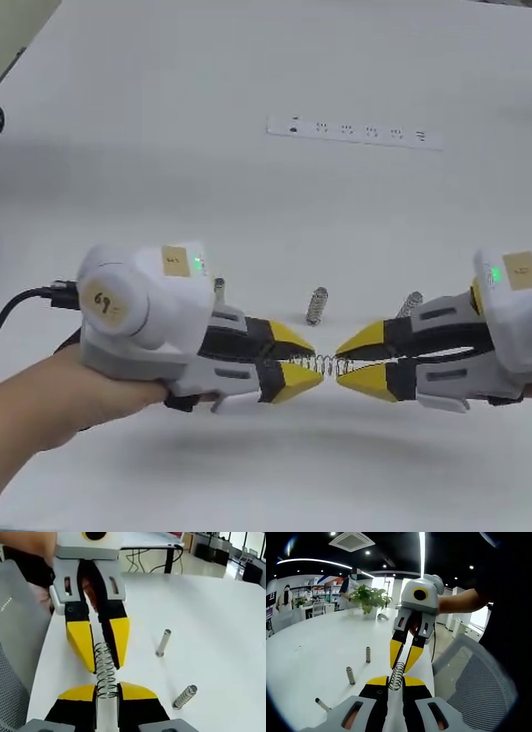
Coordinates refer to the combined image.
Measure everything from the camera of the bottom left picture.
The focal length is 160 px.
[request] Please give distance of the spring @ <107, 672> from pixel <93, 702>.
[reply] around 51 mm
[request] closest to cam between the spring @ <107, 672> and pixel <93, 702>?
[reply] pixel <93, 702>
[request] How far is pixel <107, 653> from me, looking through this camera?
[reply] around 142 mm
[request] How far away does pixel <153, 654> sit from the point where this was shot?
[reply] around 295 mm
